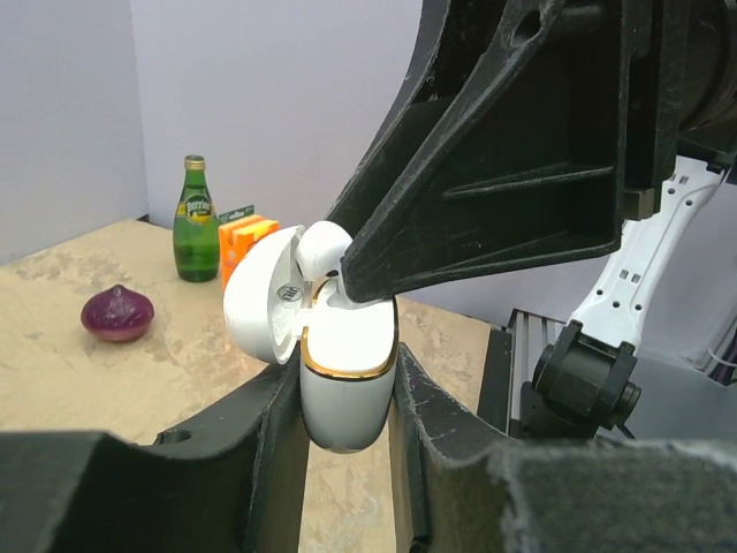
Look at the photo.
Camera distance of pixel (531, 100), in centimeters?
Close to 11.8 cm.
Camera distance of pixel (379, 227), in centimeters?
11.6 cm from the camera.
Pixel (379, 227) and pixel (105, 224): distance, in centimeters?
My estimate is 85.5 cm.
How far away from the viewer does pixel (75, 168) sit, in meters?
Roughly 0.725 m from the viewpoint.
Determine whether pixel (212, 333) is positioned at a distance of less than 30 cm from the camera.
no
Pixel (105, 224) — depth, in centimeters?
Pixel (105, 224) sits about 80.9 cm away.
